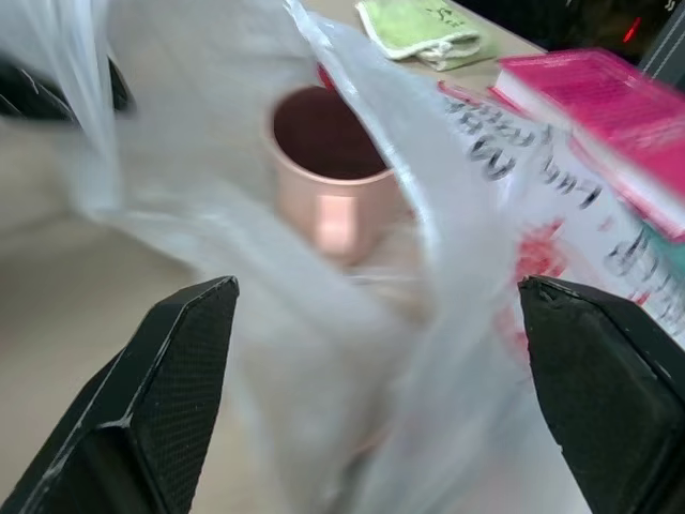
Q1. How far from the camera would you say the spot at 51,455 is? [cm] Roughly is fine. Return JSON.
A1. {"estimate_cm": 5}

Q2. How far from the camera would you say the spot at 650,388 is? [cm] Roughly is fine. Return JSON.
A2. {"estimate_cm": 6}

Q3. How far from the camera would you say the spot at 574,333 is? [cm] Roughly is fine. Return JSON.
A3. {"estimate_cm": 8}

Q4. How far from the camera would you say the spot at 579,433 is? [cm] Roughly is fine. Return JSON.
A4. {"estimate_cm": 8}

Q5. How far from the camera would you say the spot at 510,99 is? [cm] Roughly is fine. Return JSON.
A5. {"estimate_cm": 40}

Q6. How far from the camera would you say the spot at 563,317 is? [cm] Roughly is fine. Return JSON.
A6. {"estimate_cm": 8}

